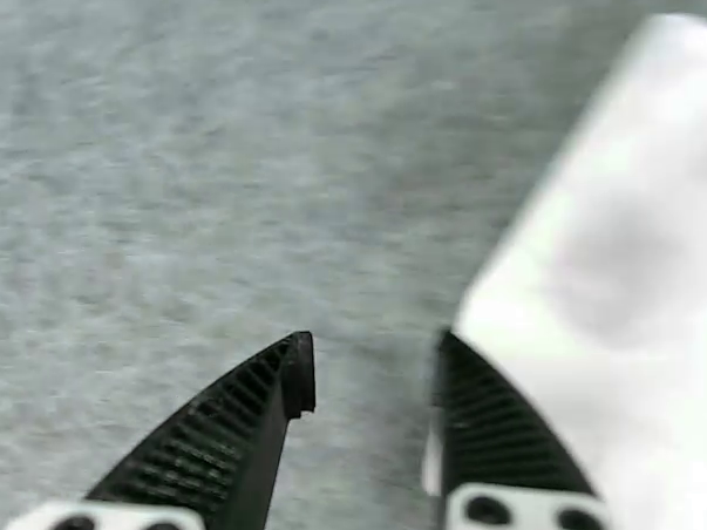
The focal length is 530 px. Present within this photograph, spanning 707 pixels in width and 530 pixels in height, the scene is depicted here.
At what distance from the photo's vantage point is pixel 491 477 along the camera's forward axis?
0.084 meters

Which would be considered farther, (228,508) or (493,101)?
(493,101)

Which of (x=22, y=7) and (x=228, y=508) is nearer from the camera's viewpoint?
(x=228, y=508)

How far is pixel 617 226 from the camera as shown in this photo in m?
0.167

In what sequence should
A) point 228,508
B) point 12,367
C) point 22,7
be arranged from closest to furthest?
point 228,508, point 22,7, point 12,367

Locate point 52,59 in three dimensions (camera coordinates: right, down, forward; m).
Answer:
(-0.083, -0.057, 0.144)

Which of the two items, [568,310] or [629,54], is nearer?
[629,54]

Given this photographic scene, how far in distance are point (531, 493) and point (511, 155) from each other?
0.107 m

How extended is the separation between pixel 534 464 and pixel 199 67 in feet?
0.420

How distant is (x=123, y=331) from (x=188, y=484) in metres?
0.100

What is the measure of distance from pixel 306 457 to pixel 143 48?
14.0 cm

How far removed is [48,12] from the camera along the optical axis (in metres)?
0.141

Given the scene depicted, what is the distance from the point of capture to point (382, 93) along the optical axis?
152mm

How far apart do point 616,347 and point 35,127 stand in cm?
19.1

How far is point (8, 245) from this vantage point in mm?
158

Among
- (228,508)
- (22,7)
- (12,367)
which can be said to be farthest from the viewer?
(12,367)

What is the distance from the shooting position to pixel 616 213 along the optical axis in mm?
165

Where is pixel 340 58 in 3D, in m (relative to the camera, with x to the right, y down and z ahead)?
(-0.004, -0.058, 0.149)

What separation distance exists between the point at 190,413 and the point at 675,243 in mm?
152

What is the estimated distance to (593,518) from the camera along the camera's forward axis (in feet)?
0.244

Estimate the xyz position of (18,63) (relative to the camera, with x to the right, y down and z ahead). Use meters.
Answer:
(-0.093, -0.056, 0.144)

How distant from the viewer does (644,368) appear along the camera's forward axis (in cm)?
18.0

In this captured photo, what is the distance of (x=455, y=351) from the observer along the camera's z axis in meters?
0.121
